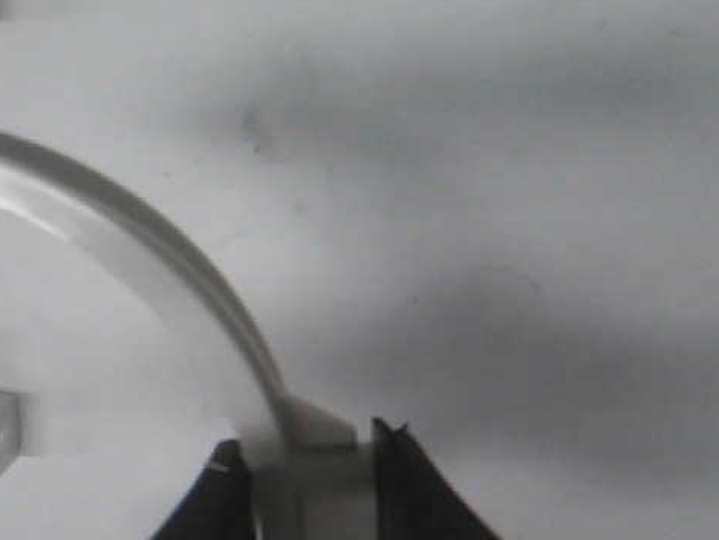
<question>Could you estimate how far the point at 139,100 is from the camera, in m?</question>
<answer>Looks like 0.217 m.</answer>
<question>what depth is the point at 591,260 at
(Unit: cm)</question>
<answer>22.6 cm.</answer>
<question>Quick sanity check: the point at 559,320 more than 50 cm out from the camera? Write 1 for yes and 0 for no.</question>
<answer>0</answer>
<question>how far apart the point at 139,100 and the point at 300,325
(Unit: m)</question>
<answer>It's about 0.081 m.</answer>
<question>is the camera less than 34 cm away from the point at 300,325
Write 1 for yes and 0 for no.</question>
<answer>1</answer>
